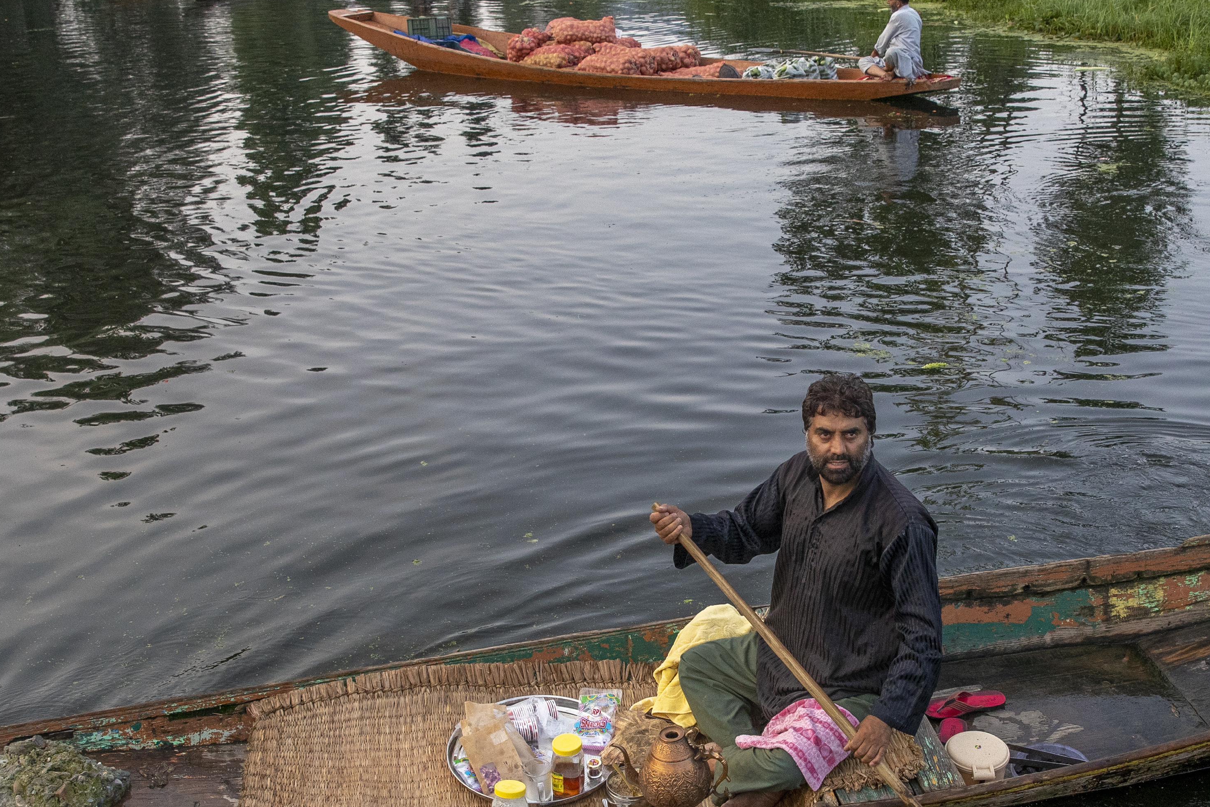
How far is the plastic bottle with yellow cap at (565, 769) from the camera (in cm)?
472.7
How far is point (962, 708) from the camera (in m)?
5.148
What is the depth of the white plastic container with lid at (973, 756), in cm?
472.3
